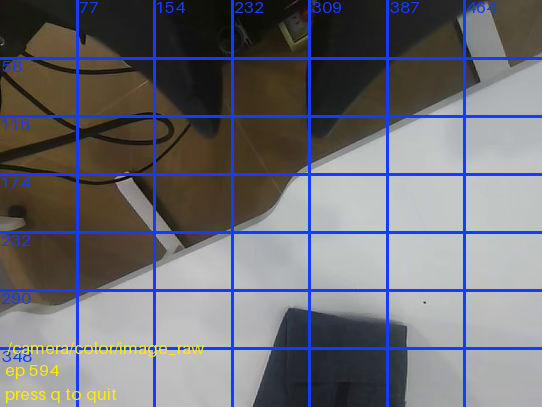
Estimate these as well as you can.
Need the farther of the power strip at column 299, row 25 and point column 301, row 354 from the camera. From the camera's viewpoint, the farther of the power strip at column 299, row 25 and point column 301, row 354 is the power strip at column 299, row 25.
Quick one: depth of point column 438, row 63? Point column 438, row 63 lies at roughly 871 mm from the camera.
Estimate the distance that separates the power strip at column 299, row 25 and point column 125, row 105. The distance from the power strip at column 299, row 25 to point column 125, row 105 is 496 mm.
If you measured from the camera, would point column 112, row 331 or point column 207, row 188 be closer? Depth-wise, of point column 112, row 331 and point column 207, row 188, the nearer is point column 112, row 331.
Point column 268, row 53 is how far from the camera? The distance from the camera to point column 268, row 53 comes out to 934 mm.
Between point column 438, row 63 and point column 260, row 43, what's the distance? Taking depth into account, point column 438, row 63 and point column 260, row 43 are 380 mm apart.
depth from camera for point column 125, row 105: The depth of point column 125, row 105 is 1076 mm.
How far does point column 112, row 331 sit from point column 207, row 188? The real-world distance between point column 207, row 188 and point column 112, row 331 is approximately 652 mm.
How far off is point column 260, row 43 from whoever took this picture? Point column 260, row 43 sits 928 mm from the camera.
